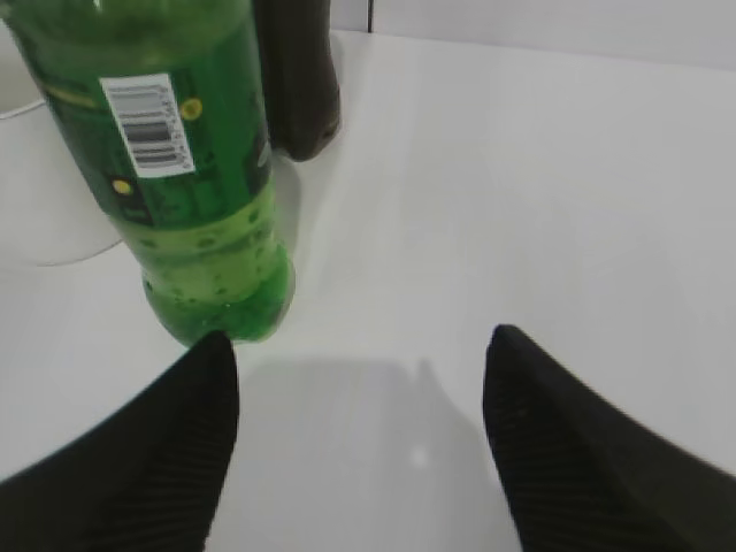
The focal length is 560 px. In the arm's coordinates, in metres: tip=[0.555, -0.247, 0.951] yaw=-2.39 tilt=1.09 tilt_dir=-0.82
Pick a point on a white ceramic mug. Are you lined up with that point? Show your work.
White ceramic mug: pixel (52, 219)
Spot straight below the gripper: (361, 495)
Error right in the image ≈ -0.124 m
Error up in the image ≈ 0.099 m
Image right, in the arm's axes = (cos(yaw), sin(yaw)) = (cos(-2.39), sin(-2.39)) = (-0.731, -0.683)
Image up, in the arm's axes = (-sin(yaw), cos(yaw)) = (0.683, -0.731)
Move = error right × image right + error up × image up = -0.124 × (-0.731, -0.683) + 0.099 × (0.683, -0.731) = (0.158, 0.012) m
New position = tip + move = (0.555, -0.247) + (0.158, 0.012) = (0.713, -0.235) m
Length of the move = √(0.158² + 0.012²) = 0.158 m
Lined up (within 0.02 m)? 0.158 ≥ 0.02, so no
